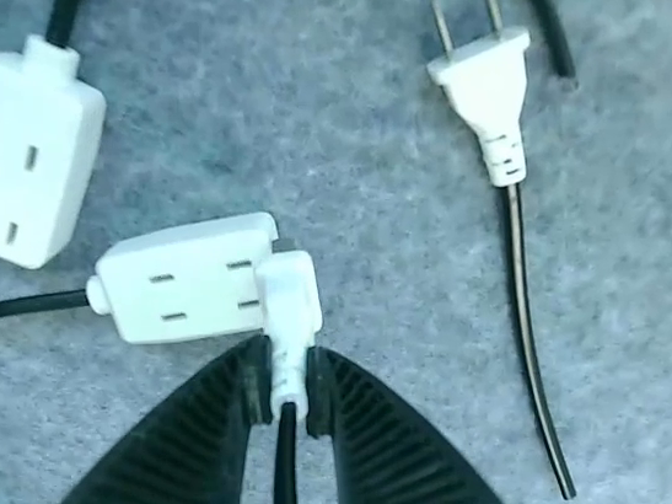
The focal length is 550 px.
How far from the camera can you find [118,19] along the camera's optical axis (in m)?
0.140

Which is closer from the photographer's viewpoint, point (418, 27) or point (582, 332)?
point (418, 27)

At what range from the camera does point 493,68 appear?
13.6cm

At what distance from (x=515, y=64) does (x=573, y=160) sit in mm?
36

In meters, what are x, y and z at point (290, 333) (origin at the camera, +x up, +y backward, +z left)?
(-0.019, -0.131, 0.011)

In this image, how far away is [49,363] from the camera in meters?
0.187

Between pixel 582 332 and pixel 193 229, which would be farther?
pixel 582 332

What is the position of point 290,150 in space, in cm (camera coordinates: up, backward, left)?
(2.8, -15.4, 1.3)

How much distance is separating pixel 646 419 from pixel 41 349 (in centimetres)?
21.1

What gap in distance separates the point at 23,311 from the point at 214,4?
11.0 centimetres

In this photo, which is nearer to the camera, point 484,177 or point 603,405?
point 484,177

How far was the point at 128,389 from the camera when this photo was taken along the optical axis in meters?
0.191

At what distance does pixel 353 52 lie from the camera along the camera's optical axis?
143 mm

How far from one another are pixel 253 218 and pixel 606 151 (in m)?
0.099

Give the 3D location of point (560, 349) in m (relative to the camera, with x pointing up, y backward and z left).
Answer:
(-0.032, -0.185, -0.074)

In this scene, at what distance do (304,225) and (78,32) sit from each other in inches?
3.04

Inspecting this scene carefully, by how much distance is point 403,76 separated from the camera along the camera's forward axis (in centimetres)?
14.6

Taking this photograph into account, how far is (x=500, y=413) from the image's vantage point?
197 millimetres

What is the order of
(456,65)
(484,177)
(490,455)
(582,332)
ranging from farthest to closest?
(490,455)
(582,332)
(484,177)
(456,65)

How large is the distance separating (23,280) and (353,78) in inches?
4.68

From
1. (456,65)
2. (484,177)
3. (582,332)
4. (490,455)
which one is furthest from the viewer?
(490,455)

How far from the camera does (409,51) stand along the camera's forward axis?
143 mm

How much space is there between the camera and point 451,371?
0.188 meters
